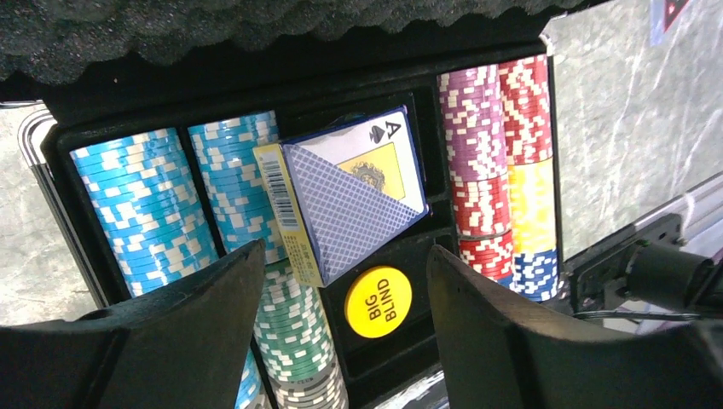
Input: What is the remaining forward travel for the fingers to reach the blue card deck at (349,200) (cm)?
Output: 3.0 cm
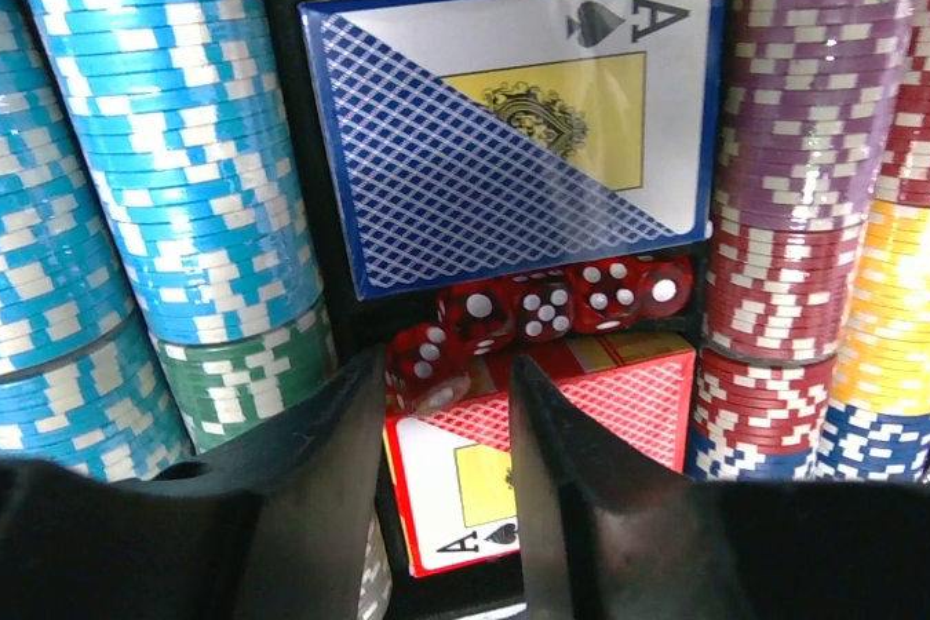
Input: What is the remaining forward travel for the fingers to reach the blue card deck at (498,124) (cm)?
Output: 3.1 cm
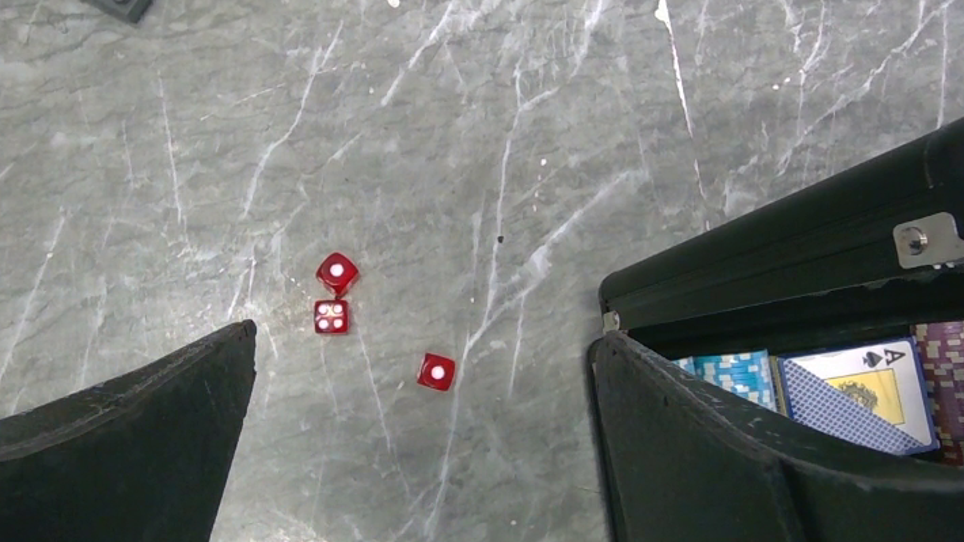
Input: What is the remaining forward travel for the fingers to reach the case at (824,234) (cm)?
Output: 2.4 cm
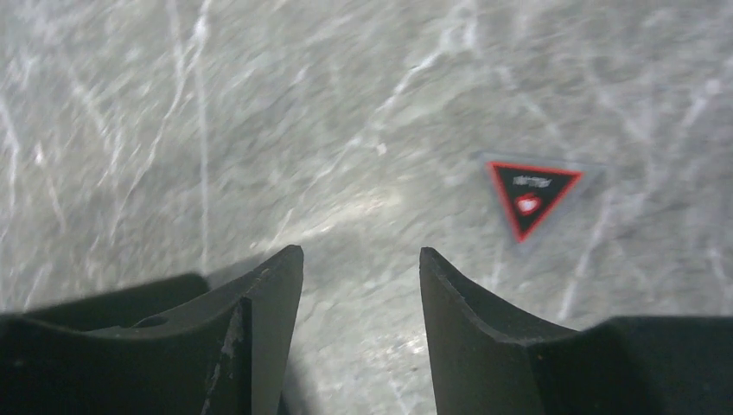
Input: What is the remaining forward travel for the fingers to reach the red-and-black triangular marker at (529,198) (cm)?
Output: 6.4 cm
